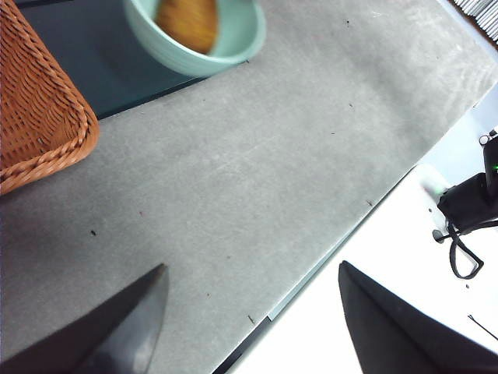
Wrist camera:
- the bowl at (195, 40) in-plane TCP correction (cm): 7 to the left / 9 up
- end effector approach distance the bowl at (195, 40) (cm): 32
